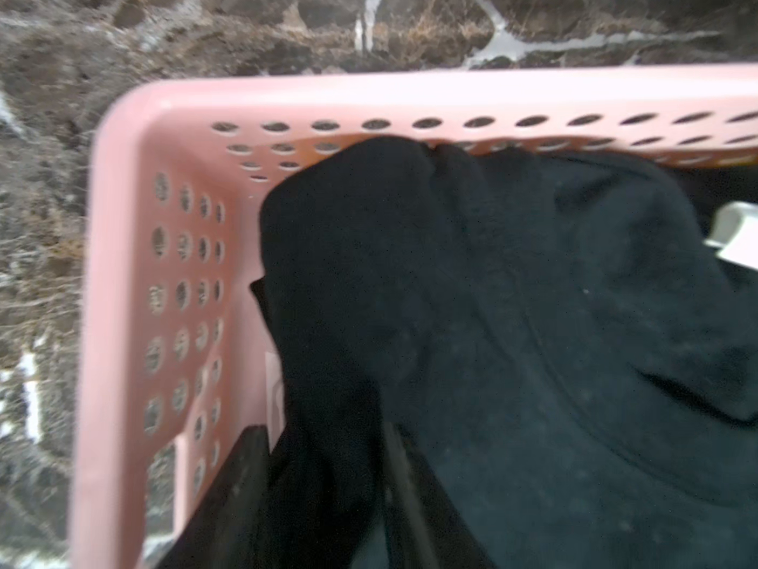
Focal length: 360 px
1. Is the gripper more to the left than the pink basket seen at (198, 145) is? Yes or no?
no
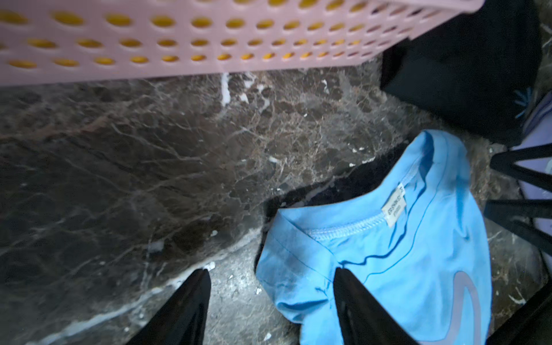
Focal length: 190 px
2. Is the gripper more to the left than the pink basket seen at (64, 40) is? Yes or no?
no
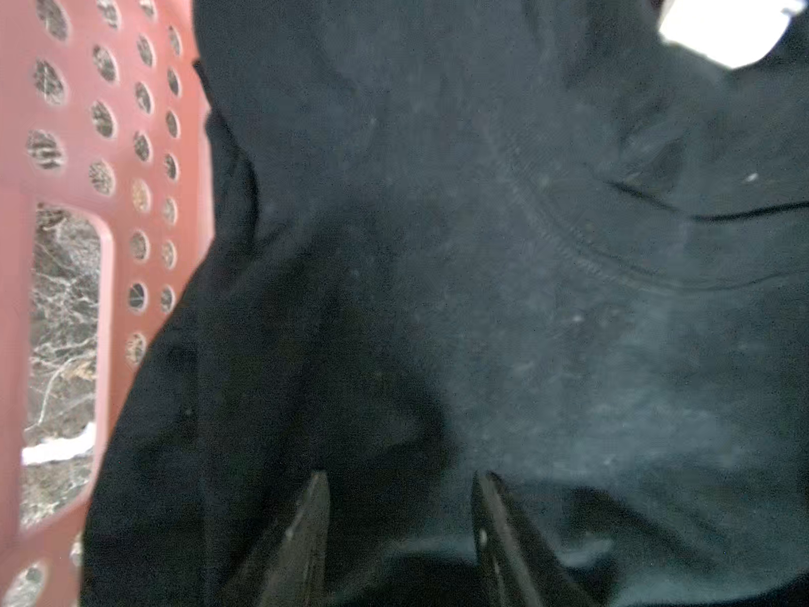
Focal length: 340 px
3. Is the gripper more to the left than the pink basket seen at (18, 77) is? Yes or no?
no
